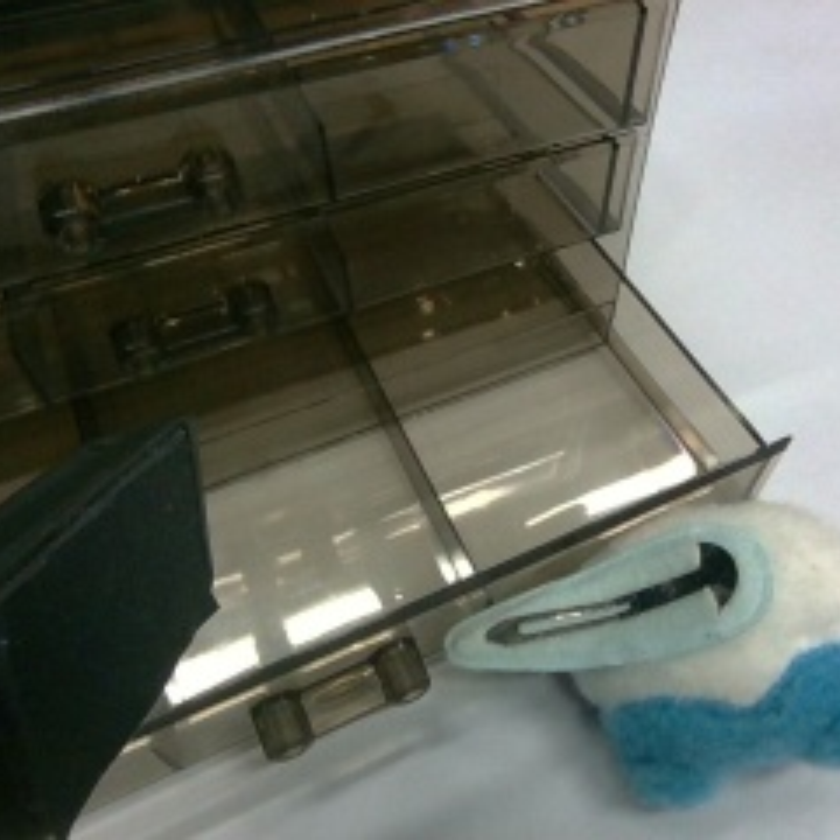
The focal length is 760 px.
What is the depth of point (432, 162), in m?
0.167
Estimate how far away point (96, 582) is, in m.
0.069
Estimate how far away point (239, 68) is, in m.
0.135
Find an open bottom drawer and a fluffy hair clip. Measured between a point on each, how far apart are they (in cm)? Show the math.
Open bottom drawer: at (488, 474), depth ~ 20.5 cm
Fluffy hair clip: at (705, 649), depth ~ 14.5 cm
Difference in the image plane ~ 5.1 cm
Depth difference = 20.5 - 14.5 = 6.0 cm
Total distance = sqrt(difference in the image plane**2 + depth difference**2) = sqrt(5.1**2 + 6.0**2) = 7.9 cm
